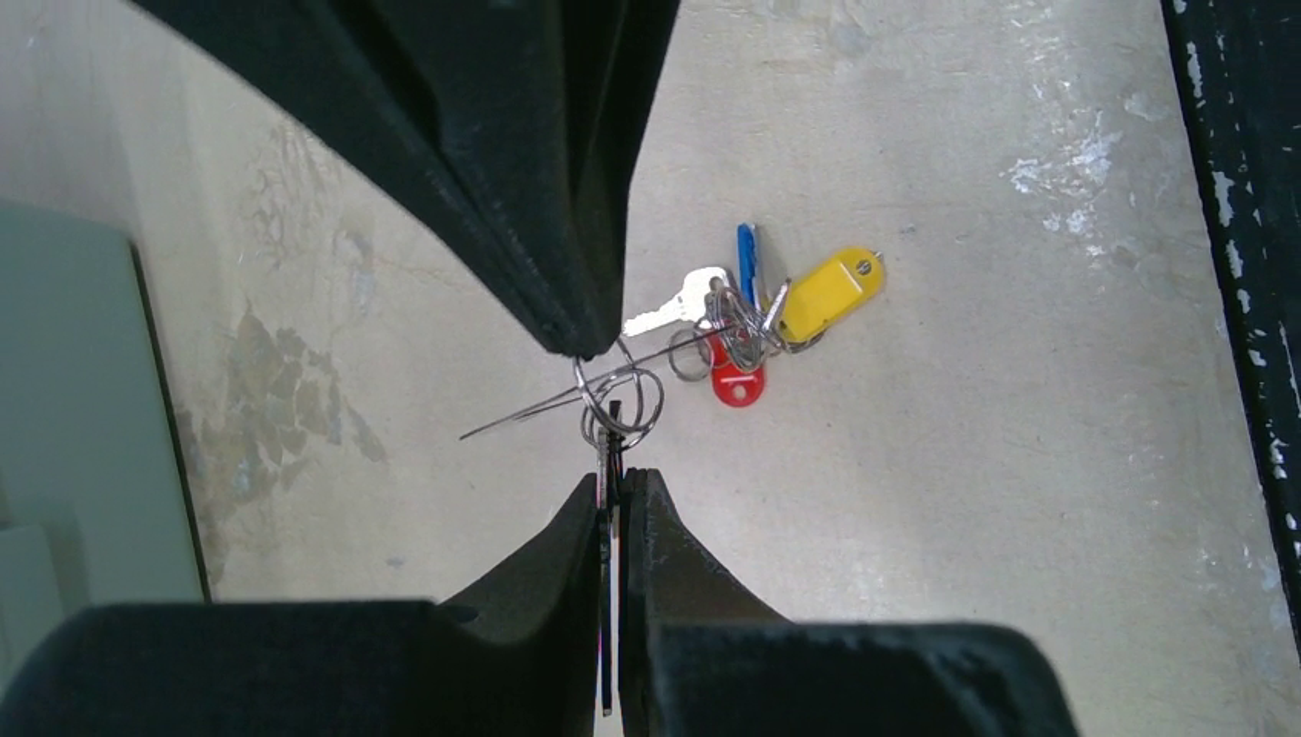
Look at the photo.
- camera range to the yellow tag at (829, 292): 263 millimetres
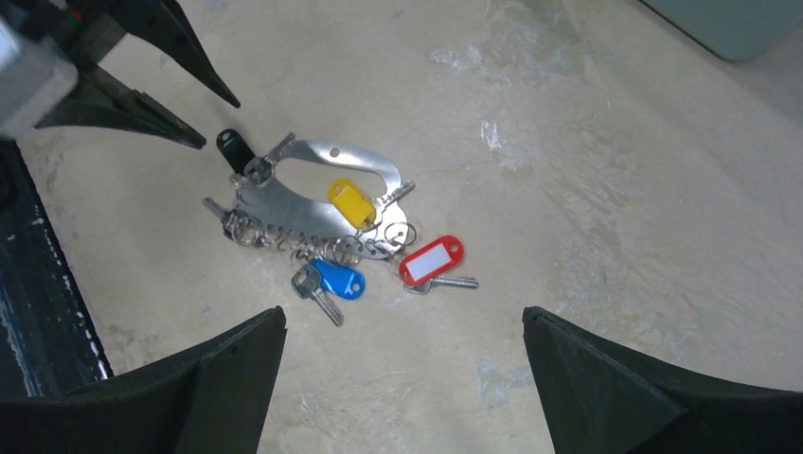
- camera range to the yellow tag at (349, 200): 312 millimetres
